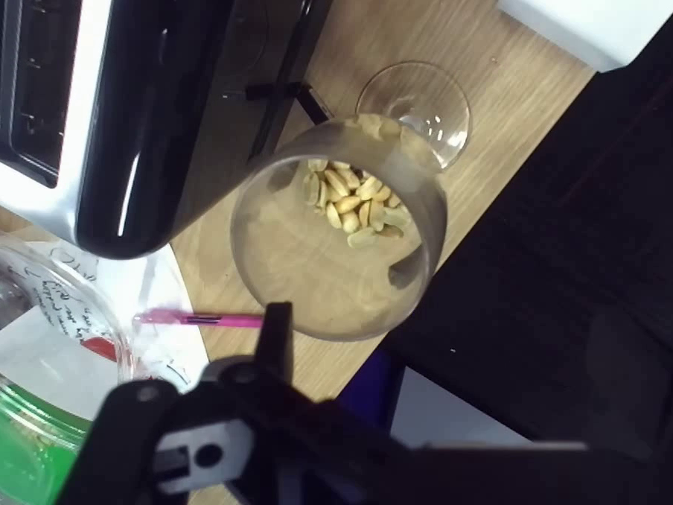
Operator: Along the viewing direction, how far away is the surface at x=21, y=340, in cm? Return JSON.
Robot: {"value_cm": 53.6}
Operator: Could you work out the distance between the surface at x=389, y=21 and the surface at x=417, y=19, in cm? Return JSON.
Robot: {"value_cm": 1.8}
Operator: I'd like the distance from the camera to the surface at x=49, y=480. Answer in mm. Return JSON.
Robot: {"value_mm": 543}
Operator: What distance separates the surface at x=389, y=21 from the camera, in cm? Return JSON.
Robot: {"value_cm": 34.8}
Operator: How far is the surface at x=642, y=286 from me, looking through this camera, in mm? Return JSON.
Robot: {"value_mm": 1236}
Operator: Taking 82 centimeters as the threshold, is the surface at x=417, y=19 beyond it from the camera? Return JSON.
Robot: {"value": false}
